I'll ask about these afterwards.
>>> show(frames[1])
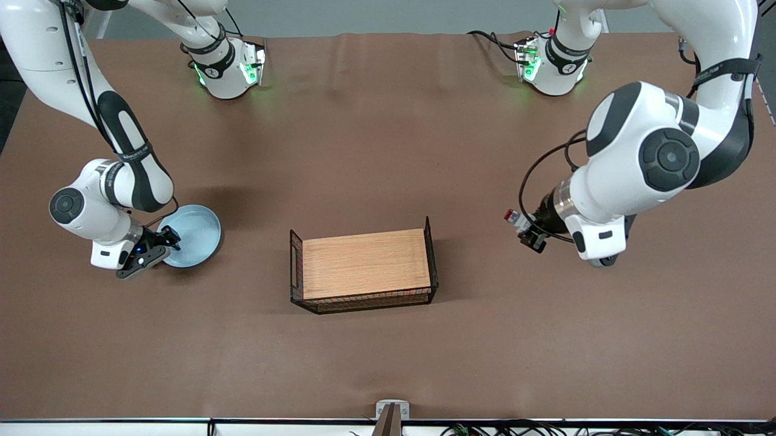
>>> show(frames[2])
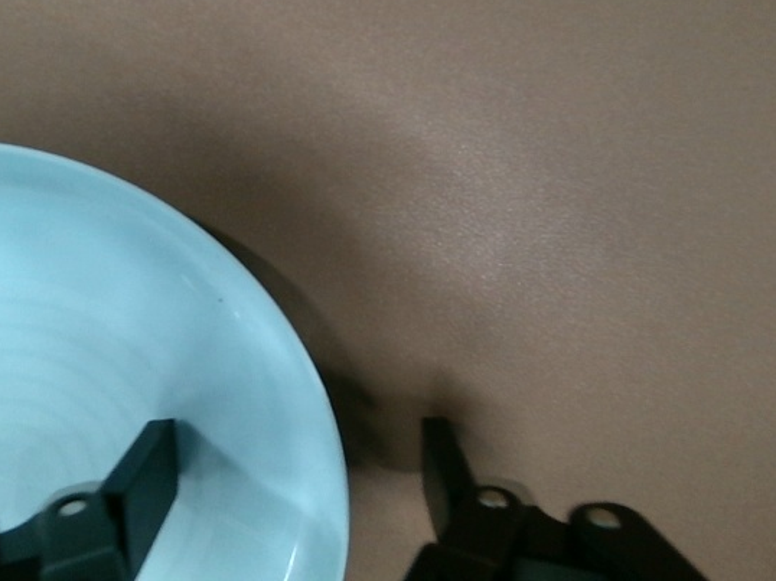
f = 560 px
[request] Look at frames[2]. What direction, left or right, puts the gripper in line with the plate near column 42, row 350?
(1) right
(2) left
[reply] 2
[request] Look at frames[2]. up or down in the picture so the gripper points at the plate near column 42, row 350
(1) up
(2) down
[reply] 1
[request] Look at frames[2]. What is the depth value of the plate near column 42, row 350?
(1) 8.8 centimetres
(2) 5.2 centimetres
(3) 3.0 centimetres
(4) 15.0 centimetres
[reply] 4
